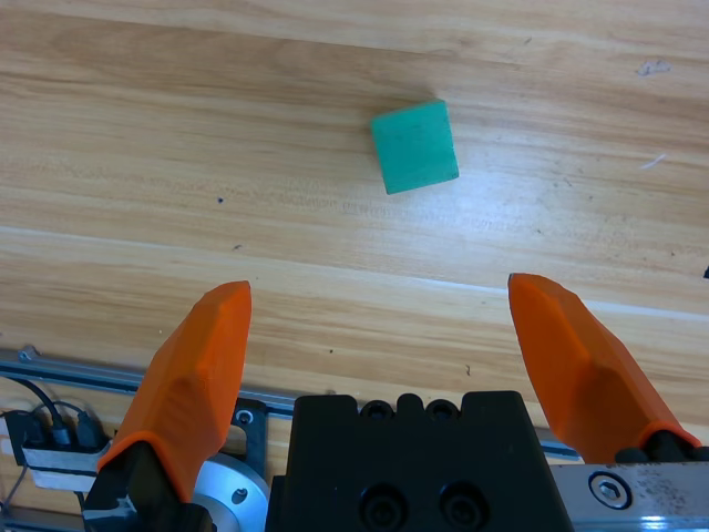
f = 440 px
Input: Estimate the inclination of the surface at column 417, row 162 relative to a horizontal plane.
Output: 1 degree
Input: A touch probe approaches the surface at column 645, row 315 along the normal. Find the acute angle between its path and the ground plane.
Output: 90 degrees
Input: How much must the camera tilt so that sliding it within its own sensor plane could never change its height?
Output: 23 degrees
